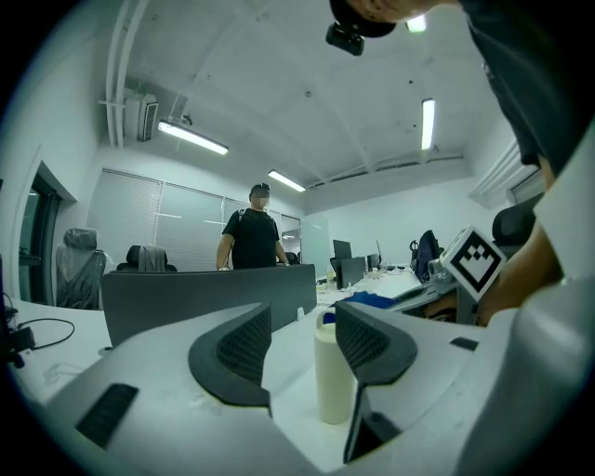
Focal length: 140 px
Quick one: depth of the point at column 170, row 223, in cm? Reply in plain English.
The point at column 170, row 223 sits about 177 cm away.

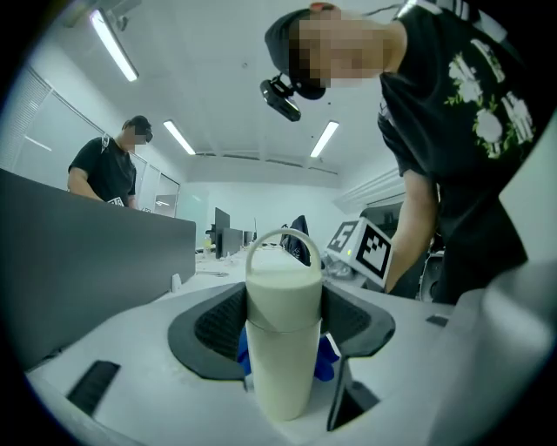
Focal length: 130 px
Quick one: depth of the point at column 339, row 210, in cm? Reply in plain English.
The point at column 339, row 210 sits about 407 cm away.

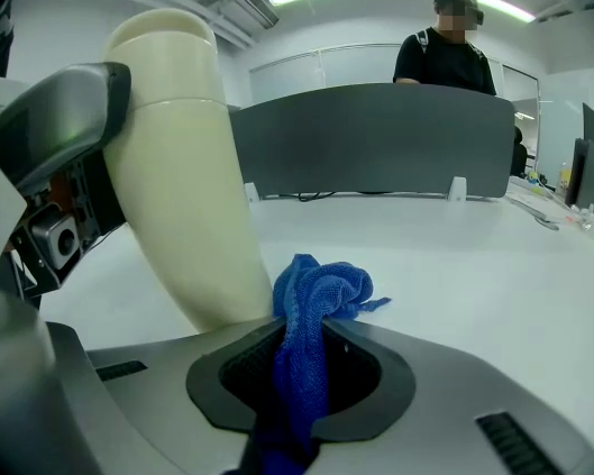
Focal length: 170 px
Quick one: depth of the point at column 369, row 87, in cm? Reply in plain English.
The point at column 369, row 87 sits about 26 cm away.

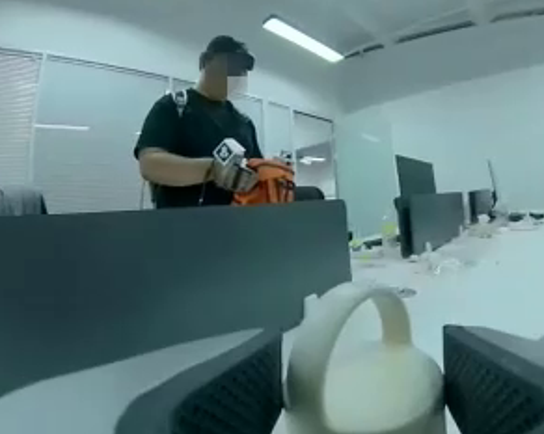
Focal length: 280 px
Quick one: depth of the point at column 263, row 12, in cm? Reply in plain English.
The point at column 263, row 12 sits about 311 cm away.

